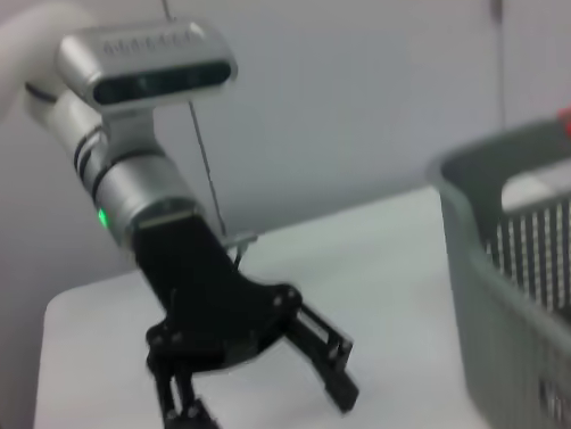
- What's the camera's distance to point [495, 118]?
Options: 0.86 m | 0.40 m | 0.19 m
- 0.86 m
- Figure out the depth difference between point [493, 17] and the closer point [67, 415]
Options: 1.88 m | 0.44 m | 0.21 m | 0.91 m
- 0.21 m
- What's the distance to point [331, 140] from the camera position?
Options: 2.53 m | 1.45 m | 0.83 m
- 0.83 m
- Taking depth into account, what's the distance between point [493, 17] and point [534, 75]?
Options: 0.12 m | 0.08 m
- 0.08 m
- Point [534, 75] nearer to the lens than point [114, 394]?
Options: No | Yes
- No
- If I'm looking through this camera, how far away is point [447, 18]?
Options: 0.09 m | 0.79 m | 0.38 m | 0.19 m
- 0.79 m
